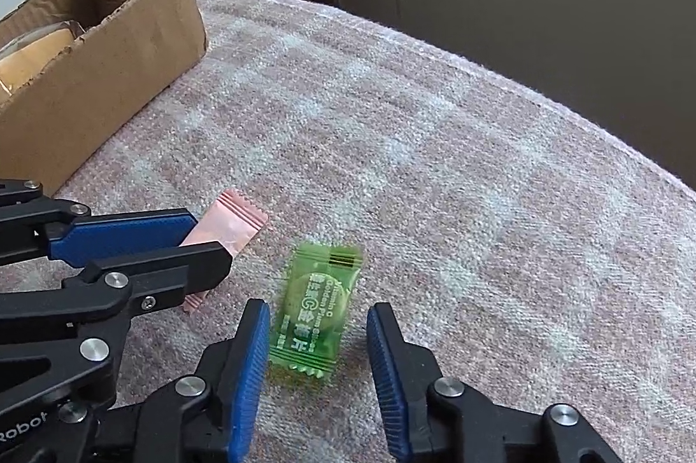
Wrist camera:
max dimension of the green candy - 51 mm
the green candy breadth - 26 mm
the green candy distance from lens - 126 mm
